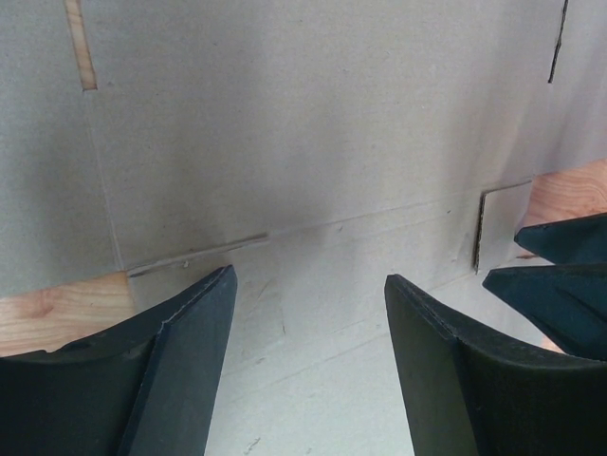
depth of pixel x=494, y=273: 8.1 inches
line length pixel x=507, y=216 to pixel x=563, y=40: 4.5 inches
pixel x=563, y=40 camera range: 9.1 inches
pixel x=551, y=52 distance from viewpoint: 9.0 inches
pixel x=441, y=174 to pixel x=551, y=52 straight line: 4.5 inches
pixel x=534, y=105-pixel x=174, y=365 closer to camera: pixel x=174, y=365
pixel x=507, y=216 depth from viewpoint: 9.9 inches
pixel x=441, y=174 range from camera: 8.1 inches
